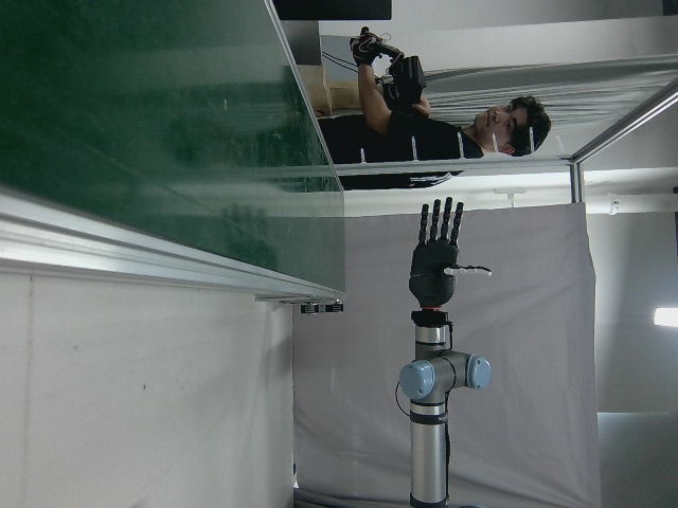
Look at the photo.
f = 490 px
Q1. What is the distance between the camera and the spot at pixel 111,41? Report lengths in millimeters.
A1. 193

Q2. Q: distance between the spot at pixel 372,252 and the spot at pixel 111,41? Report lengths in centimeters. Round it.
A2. 142

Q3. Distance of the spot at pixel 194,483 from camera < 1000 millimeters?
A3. yes

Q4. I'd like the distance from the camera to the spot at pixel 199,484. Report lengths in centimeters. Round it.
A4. 79

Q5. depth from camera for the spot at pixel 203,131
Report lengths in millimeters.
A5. 292

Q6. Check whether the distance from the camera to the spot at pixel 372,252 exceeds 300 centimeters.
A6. no

